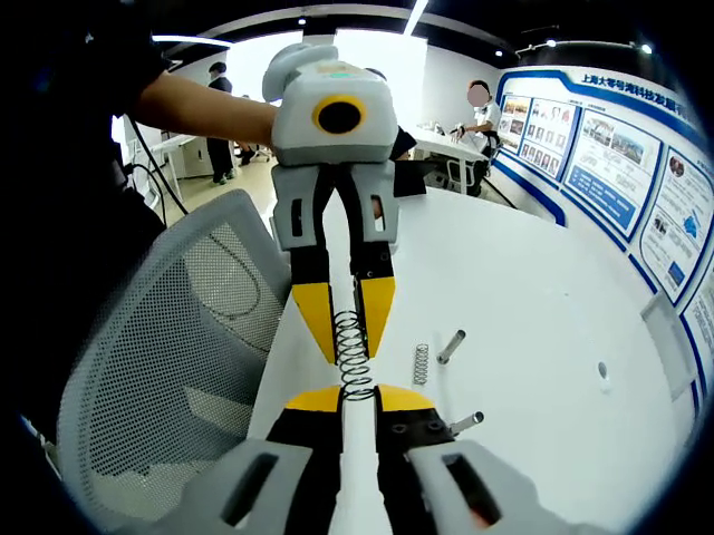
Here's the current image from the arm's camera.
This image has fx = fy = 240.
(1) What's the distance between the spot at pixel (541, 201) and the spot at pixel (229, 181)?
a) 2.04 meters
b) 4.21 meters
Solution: b
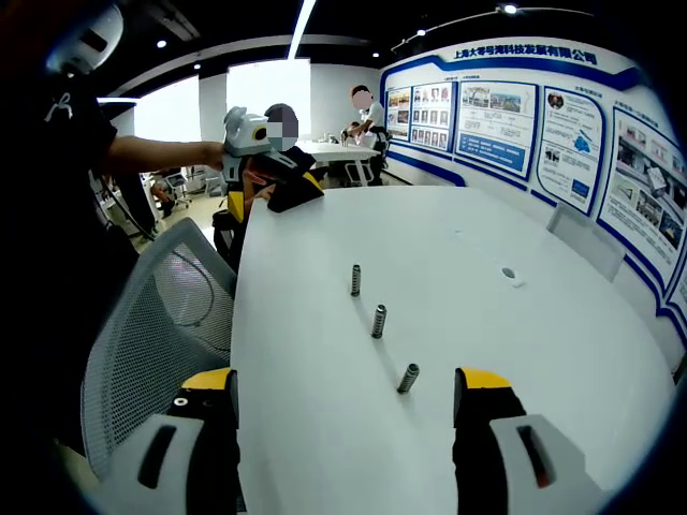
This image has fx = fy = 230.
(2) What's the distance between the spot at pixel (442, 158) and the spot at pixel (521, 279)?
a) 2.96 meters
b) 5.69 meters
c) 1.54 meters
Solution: a
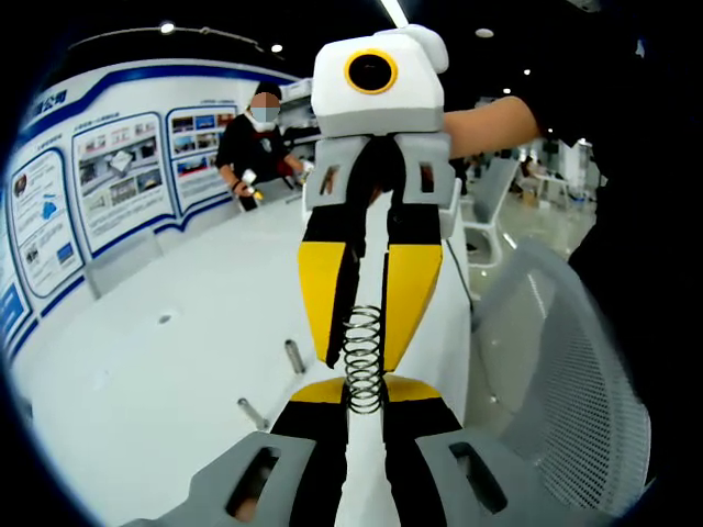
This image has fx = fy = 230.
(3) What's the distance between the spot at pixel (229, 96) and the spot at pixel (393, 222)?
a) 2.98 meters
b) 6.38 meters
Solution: a
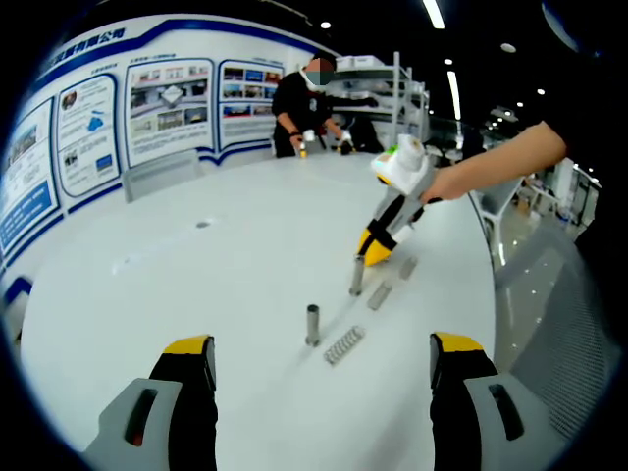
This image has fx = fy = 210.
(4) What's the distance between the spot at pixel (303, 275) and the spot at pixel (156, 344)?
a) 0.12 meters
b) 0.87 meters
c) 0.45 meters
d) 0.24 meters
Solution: d
